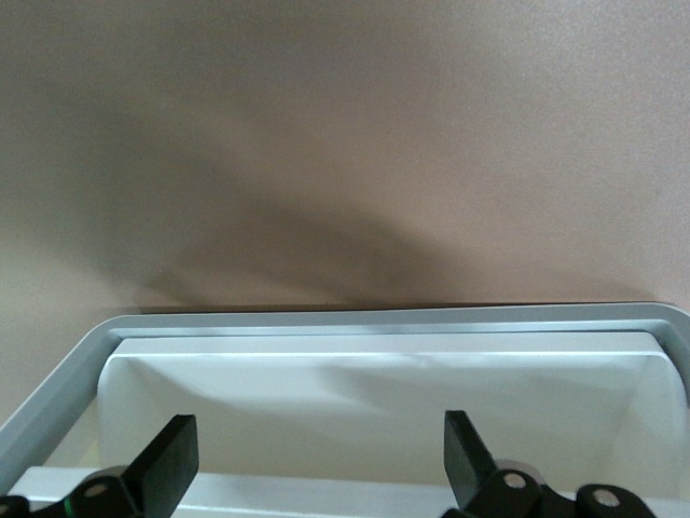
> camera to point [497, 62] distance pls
13.0 centimeters
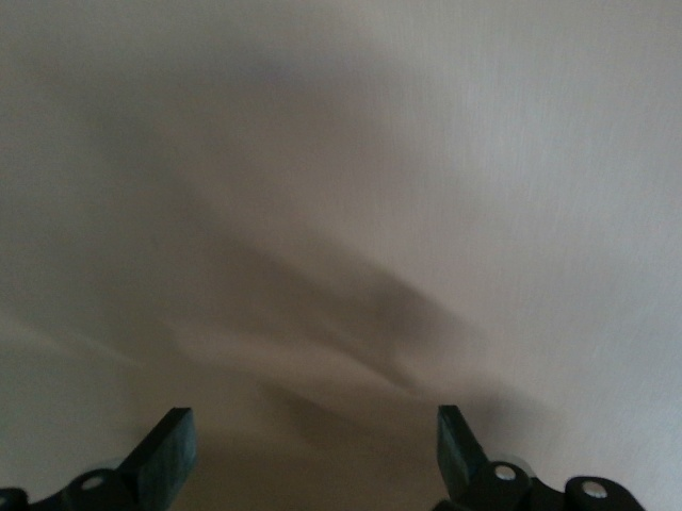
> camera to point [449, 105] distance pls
13.4 centimeters
